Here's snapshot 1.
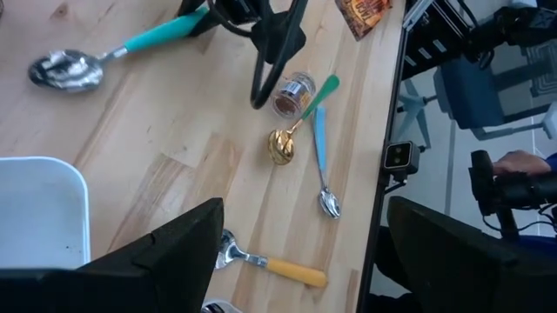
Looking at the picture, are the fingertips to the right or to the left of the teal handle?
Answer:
right
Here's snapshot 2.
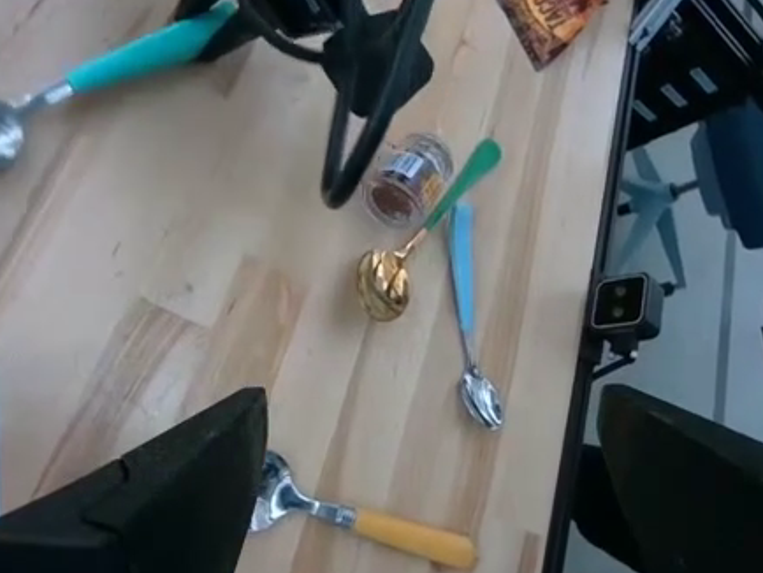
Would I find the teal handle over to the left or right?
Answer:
left
